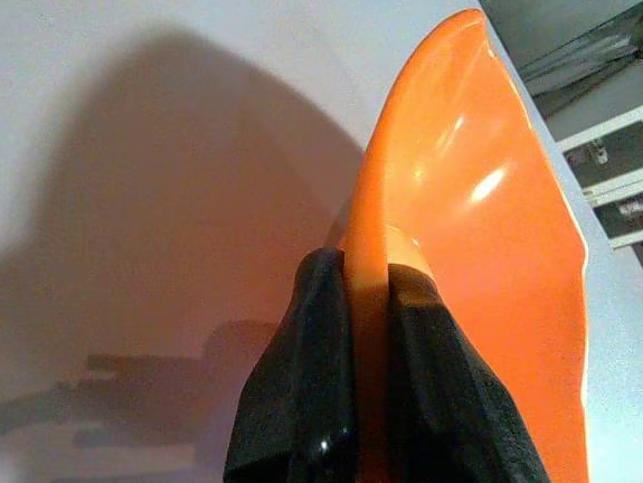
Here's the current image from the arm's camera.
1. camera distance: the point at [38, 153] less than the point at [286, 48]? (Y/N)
Y
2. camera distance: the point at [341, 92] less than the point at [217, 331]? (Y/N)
N
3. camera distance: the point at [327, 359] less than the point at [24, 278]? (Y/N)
Y
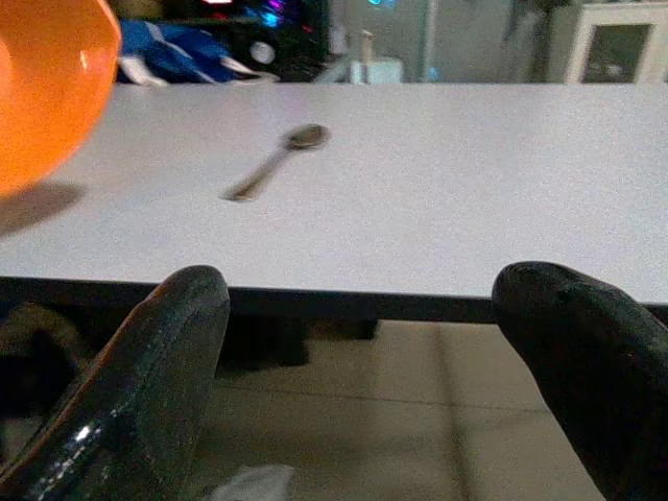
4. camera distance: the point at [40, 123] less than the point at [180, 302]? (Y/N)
N
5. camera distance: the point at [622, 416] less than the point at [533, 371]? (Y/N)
Y
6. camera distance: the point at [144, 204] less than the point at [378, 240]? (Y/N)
N
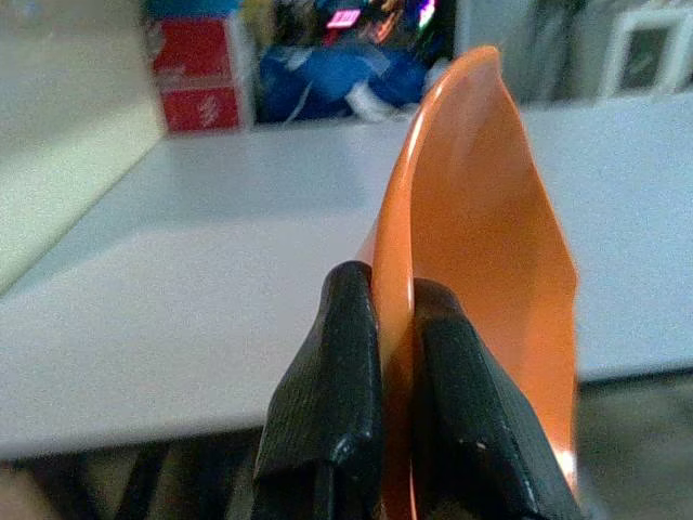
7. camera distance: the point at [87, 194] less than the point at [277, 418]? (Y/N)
N
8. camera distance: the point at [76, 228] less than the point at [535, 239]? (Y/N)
N
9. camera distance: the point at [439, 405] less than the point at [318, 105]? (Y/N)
Y
